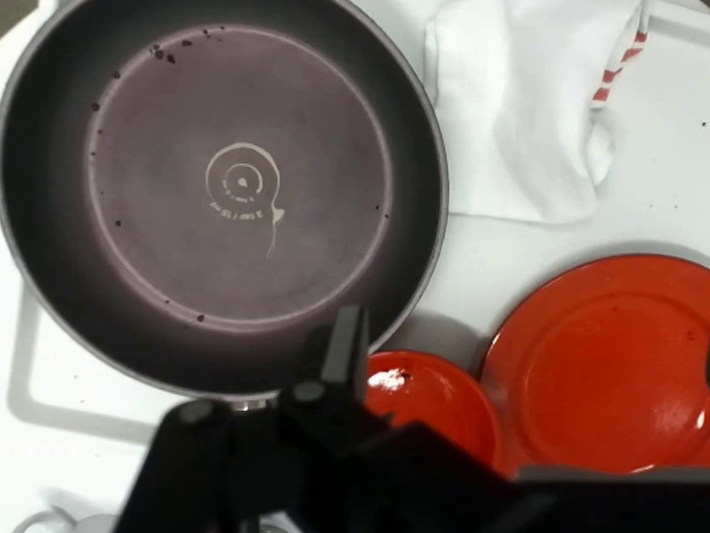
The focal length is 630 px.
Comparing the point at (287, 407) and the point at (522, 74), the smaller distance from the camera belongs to the point at (287, 407).
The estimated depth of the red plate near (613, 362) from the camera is 523mm.
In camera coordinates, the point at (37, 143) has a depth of 481mm.
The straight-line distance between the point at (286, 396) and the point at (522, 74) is 409mm.
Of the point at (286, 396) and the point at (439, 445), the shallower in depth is the point at (439, 445).
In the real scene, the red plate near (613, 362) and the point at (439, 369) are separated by 154mm, point to point.
